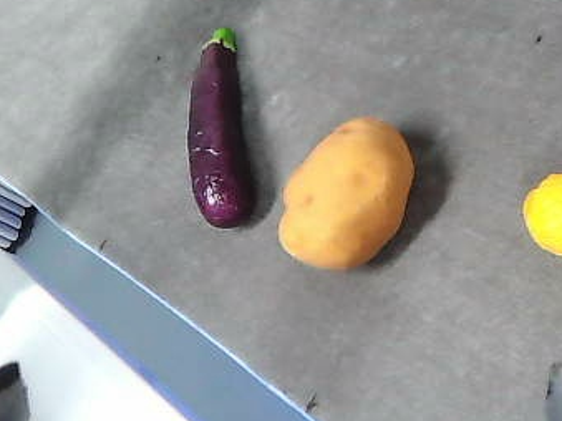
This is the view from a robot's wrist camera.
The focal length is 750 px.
> Seen in this image, does the eggplant lie left or right of the gripper?
left
> Would 70 centimetres of travel straight ahead put the fingertips further forward than the eggplant? Answer yes or no.
yes
